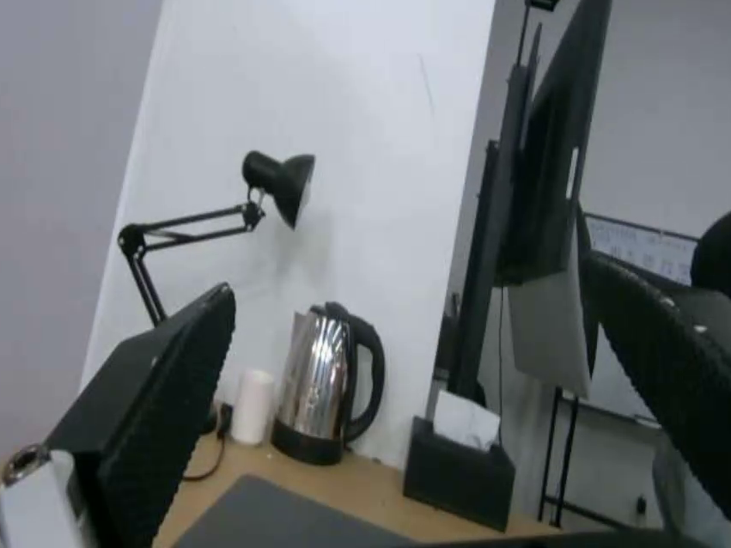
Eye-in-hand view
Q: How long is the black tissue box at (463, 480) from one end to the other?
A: 19.6cm
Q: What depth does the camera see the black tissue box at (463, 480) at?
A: 78.3cm
